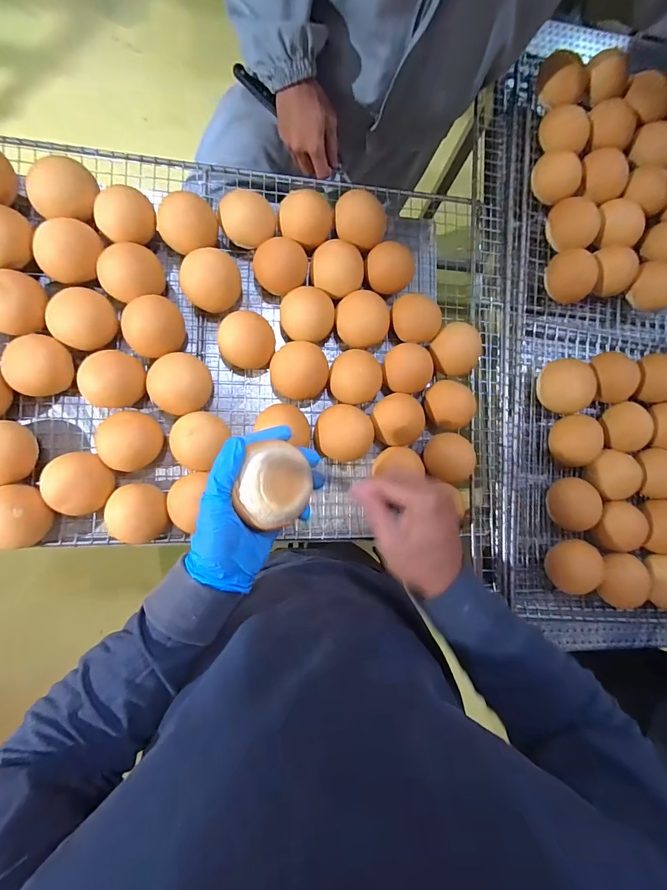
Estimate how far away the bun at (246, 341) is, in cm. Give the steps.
Edges: (246, 310), (246, 372)
Real span ~ 8.6 cm
Span in the image = 372 - 310 = 62 px
Focal length ~ 380 px
Depth = focal length * real span / span in the image = 380 * 8.6 / 62 = 52.7 cm
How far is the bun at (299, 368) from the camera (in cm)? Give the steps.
Edges: (299, 341), (299, 401)
Real span ~ 8.6 cm
Span in the image = 401 - 341 = 60 px
Depth = focal length * real span / span in the image = 380 * 8.6 / 60 = 54.5 cm
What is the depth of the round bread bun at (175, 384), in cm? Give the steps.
Edges: (145, 384), (213, 384)
Real span ~ 9.2 cm
Span in the image = 213 - 145 = 68 px
Depth = focal length * real span / span in the image = 380 * 9.2 / 68 = 51.4 cm
